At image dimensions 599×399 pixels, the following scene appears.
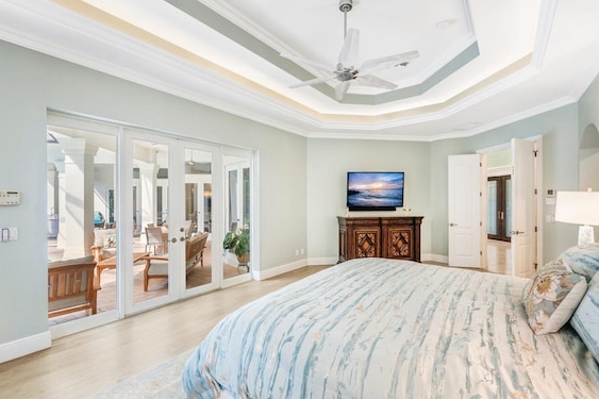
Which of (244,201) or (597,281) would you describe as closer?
(597,281)

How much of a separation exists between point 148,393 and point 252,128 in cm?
373

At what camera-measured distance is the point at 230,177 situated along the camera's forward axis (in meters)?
4.71

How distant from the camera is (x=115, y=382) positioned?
2.17 meters

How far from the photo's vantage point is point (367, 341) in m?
1.26

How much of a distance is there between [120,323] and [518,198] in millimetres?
5459

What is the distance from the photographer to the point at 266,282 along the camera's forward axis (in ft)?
15.7

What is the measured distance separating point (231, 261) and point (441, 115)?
4.23 m

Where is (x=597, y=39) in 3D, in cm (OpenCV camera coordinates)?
(256, -137, 252)

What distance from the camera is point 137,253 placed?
350 cm

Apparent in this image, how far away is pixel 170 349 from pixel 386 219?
4.16 m

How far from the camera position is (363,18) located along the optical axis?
3.04 m

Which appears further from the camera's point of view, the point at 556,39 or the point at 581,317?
the point at 556,39

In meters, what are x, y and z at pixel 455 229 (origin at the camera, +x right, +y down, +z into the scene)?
(3.08, 0.59, 5.76)

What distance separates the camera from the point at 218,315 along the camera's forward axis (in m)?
3.43

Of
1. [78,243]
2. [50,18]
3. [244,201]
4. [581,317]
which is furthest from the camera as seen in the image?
[244,201]

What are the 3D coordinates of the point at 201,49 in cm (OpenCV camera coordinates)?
(-110, -169, 333)

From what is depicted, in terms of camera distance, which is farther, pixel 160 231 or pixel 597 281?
pixel 160 231

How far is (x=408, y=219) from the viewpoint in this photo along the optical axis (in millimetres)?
5622

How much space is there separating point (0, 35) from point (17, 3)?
0.46 m

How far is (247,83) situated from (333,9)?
1.57 metres

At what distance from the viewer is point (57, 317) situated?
293 centimetres

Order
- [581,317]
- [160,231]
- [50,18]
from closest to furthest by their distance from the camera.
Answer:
1. [581,317]
2. [50,18]
3. [160,231]
